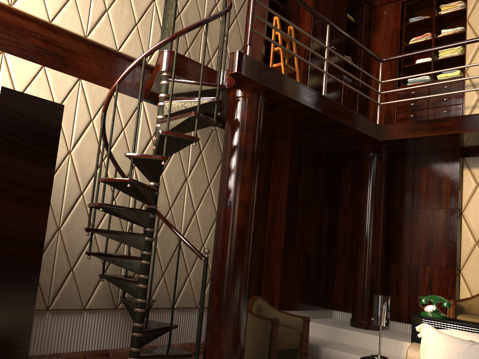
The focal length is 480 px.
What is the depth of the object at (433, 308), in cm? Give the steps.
Endpoints: (420, 305), (451, 305)
True span ≈ 19.2 cm
Span in the image = 451 − 420 = 31 px
Depth = focal length × true span / span in the image = 480 × 19.2 / 31 = 297.3 cm
